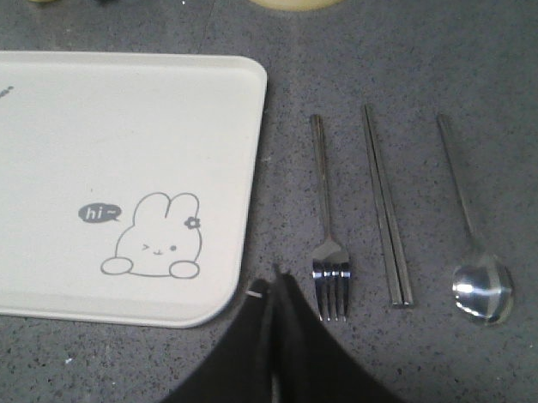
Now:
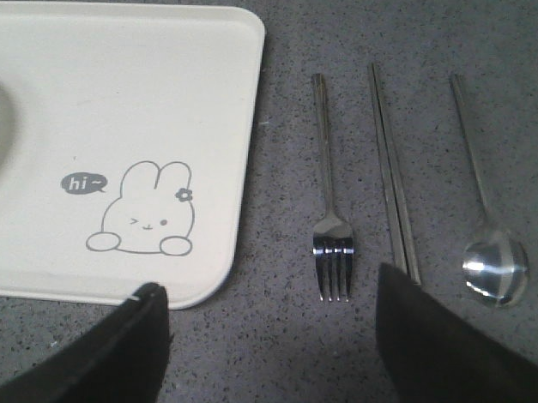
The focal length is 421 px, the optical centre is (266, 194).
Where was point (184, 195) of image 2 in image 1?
[193, 223]
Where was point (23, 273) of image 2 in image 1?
[41, 295]
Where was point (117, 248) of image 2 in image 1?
[129, 271]
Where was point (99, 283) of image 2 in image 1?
[112, 304]
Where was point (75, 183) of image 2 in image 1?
[92, 212]
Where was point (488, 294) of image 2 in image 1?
[477, 314]
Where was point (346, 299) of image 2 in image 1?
[343, 319]
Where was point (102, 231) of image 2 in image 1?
[116, 256]
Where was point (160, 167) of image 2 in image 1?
[171, 198]
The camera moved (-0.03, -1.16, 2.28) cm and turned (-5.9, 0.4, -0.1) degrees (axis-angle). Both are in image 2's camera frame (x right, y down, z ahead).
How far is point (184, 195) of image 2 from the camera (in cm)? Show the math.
In image 1: (193, 223)
Lens distortion: small
Without the rotation = (193, 223) rotated by (5.9, -0.4, 0.1) degrees = (190, 179)
Shift in y = 179 − 195 = -16 px
Pixels from centre = 179 − 194 = -15 px
Depth = (focal length × move down − pixels from centre × move ahead) ÷ shift = (421 × (-1.16) − (-15) × 2.28) ÷ (-16) = (-488.36 − (-34.2)) ÷ (-16) = -454.16 ÷ (-16) = 28.4 cm
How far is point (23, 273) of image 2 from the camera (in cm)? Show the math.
In image 1: (41, 295)
Lens distortion: small
Without the rotation = (41, 295) rotated by (5.9, -0.4, 0.1) degrees = (41, 250)
Shift in y = 250 − 273 = -23 px
Pixels from centre = 250 − 194 = 56 px
Depth = (focal length × move down − pixels from centre × move ahead) ÷ shift = (421 × (-1.16) − 56 × 2.28) ÷ (-23) = (-488.36 − 127.68) ÷ (-23) = -616.04 ÷ (-23) = 26.8 cm
